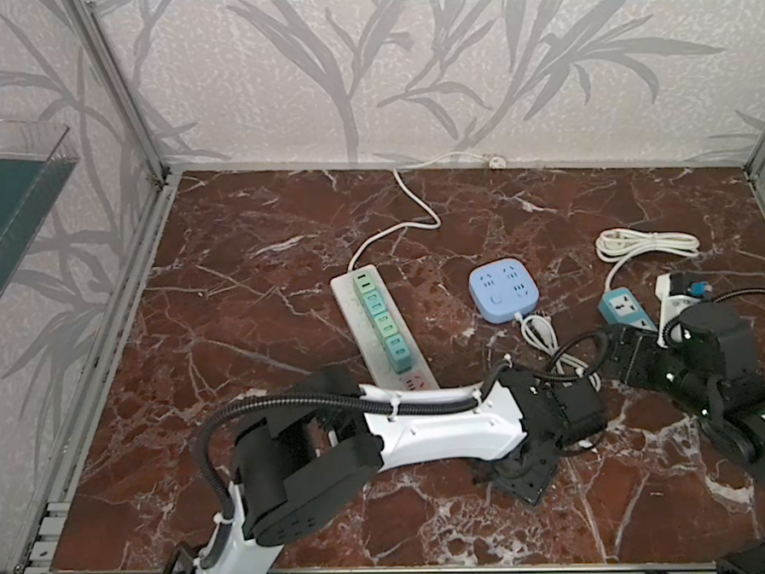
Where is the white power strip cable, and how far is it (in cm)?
(405, 228), 114.6 cm
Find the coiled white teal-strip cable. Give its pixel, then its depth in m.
(616, 245), 1.099 m
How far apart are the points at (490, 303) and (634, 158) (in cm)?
50.0
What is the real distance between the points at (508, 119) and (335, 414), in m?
0.809
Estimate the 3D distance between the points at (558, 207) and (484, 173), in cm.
16.3
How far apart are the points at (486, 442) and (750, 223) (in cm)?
82.1
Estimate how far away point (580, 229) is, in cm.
114.8
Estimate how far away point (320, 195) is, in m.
1.216
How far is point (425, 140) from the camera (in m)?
1.249
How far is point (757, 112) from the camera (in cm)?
119.8
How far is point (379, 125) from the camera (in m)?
1.218
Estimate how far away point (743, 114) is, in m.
1.205
